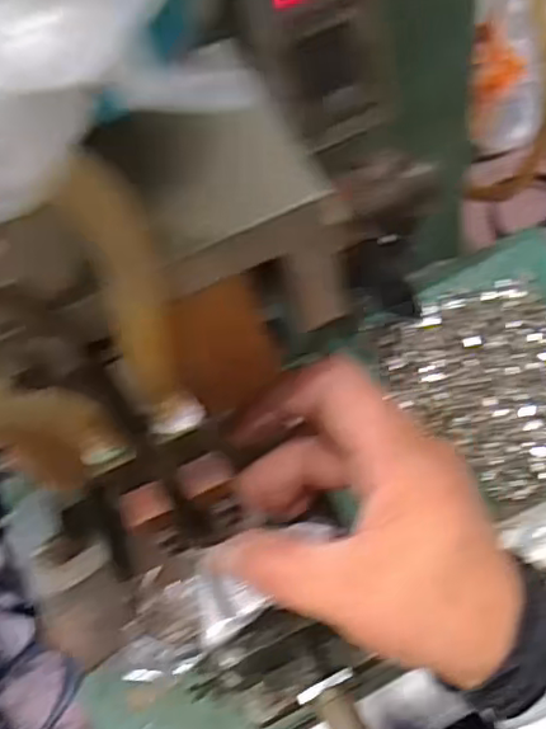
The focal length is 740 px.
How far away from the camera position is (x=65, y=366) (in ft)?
0.562

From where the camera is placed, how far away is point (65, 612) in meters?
0.269

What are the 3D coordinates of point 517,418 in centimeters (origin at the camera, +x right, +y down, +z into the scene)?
(13.9, 3.1, 40.2)

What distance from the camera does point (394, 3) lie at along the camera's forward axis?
30.2 cm

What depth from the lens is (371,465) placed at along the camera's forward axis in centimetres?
21.7

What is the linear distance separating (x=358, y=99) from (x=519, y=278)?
164 millimetres

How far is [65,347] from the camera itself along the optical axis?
169mm

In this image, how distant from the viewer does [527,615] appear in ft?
0.688

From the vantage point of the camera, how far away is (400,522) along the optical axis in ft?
0.688

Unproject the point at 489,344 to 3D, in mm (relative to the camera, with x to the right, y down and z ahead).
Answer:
(128, -10, 423)

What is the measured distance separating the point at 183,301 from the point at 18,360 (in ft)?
0.114

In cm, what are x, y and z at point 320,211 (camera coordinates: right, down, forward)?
(1.3, -3.3, 17.8)

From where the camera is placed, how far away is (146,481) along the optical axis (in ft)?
0.677

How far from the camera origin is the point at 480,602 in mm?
207
